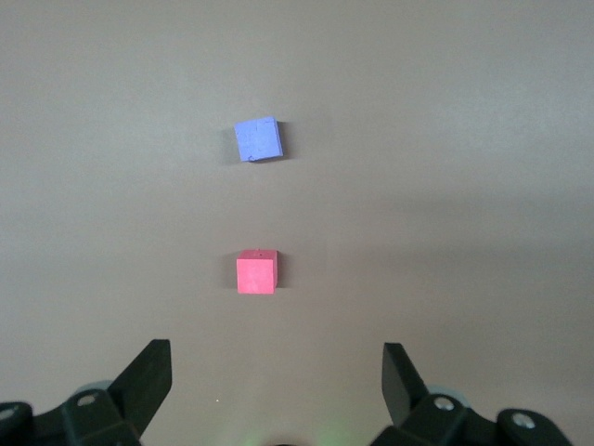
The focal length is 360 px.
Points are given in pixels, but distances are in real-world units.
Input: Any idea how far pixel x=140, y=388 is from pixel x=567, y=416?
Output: around 83.8 cm
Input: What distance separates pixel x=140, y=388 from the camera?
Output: around 12.2 cm
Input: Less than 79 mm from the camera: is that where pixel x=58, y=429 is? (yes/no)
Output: no
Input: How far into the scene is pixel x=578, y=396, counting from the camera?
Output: around 66.3 cm
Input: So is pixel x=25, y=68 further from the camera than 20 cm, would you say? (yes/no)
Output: yes
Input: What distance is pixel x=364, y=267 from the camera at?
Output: around 63.4 cm
